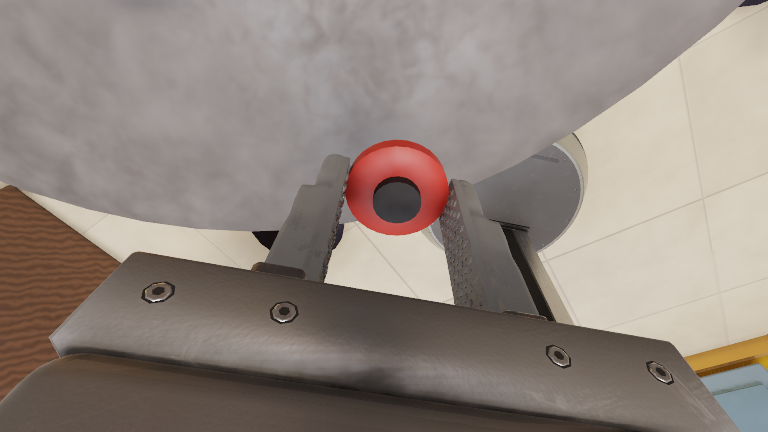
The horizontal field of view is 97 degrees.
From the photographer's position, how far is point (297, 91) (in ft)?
1.103

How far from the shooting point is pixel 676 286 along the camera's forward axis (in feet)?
5.130

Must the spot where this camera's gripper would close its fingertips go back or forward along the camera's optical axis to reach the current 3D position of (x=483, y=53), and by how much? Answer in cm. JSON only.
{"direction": "forward", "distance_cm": 16.0}

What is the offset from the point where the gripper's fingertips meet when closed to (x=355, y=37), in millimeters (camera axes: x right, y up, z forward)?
(-31, 148, 156)

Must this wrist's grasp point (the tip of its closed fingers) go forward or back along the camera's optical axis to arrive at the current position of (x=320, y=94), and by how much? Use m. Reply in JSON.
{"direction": "forward", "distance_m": 0.185}

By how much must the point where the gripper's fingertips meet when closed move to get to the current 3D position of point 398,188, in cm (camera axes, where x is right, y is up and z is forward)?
(0.0, -0.2, -1.6)

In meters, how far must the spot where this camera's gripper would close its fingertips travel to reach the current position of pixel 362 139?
0.222

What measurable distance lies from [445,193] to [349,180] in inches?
1.60

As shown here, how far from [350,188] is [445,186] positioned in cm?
4.0

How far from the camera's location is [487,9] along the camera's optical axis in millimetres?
293

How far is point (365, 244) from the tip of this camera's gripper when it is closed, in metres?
1.342

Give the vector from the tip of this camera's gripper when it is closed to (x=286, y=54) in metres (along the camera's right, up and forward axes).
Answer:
(-0.096, 0.137, 0.166)

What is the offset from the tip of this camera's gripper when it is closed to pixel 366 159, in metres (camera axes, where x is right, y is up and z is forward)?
(-0.013, 0.010, -0.016)

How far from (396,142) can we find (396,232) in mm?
41

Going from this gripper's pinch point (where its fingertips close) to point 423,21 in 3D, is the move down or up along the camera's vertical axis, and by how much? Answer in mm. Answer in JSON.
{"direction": "up", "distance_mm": 157}

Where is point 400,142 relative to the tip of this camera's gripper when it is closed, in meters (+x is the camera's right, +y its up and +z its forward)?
(0.001, 0.017, -0.015)

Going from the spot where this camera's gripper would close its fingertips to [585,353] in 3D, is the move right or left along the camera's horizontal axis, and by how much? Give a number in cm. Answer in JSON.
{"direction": "right", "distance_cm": 3.3}

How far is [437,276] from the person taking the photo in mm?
1576

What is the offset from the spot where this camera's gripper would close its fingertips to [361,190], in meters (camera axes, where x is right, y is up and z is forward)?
(-0.015, -0.002, -0.009)

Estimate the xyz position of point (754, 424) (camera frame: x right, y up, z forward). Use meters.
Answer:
(1.634, -0.919, 1.508)
